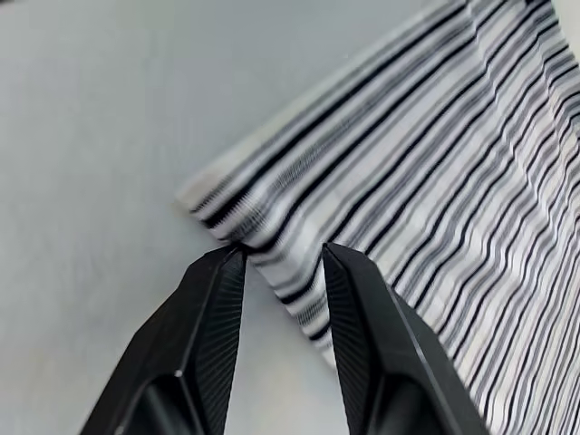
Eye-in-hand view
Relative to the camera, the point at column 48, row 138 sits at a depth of 3.1 inches.
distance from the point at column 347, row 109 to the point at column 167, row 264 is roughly 3.8 inches
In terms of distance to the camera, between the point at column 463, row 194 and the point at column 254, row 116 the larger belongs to the point at column 463, row 194.
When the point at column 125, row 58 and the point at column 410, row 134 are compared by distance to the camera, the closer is the point at column 125, row 58.
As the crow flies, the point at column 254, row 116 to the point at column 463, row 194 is 5.0 inches.
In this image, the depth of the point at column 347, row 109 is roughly 4.7 inches.
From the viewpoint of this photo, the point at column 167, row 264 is 3.5 inches away.
